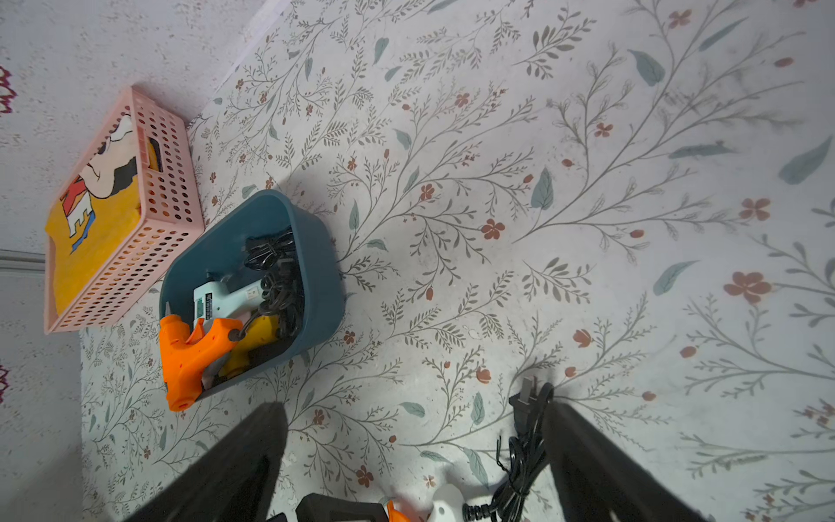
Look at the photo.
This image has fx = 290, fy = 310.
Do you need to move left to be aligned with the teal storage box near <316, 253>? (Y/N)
Y
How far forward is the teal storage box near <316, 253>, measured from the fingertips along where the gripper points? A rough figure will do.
20 cm
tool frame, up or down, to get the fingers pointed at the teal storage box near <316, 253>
down
